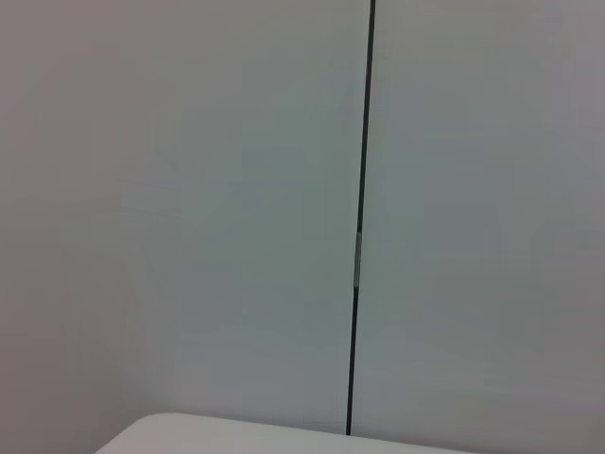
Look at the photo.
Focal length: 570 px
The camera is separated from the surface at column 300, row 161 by 48.5 centimeters.
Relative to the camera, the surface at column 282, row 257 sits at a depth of 50.2 centimeters.
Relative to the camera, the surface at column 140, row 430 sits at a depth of 52.4 centimeters.
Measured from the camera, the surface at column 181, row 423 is 53.6 centimeters away.
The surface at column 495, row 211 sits 47.2 centimeters from the camera.
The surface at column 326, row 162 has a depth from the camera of 48.2 centimeters.
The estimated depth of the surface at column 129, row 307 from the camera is 53.3 centimeters.
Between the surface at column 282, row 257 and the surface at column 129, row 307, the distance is 15.2 centimeters.
